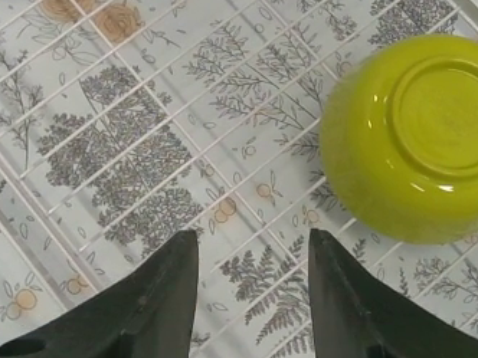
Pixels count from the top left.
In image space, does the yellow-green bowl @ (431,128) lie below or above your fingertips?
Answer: above
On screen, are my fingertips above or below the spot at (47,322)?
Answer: above
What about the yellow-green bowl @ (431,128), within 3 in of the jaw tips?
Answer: no
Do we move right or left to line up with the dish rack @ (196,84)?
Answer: left
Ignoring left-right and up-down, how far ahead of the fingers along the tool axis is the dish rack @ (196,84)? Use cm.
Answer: 19.4
